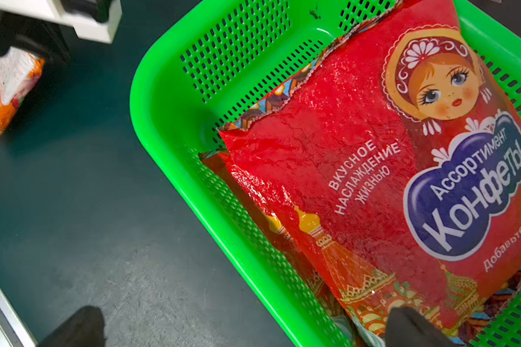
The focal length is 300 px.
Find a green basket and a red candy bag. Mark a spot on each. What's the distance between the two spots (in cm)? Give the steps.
Green basket: pixel (241, 37), depth ≈ 30.4 cm
Red candy bag: pixel (401, 155), depth ≈ 21.8 cm
Difference in the image plane ≈ 16.3 cm
Depth difference = 30.4 - 21.8 = 8.6 cm
Straight-line distance = √(difference in the image plane² + depth difference²) = √(16.3² + 8.6²) = 18.4 cm
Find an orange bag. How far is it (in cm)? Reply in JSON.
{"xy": [1, 101], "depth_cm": 32.3}
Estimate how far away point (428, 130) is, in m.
0.22
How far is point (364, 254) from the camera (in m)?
0.21
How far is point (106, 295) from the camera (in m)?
0.30
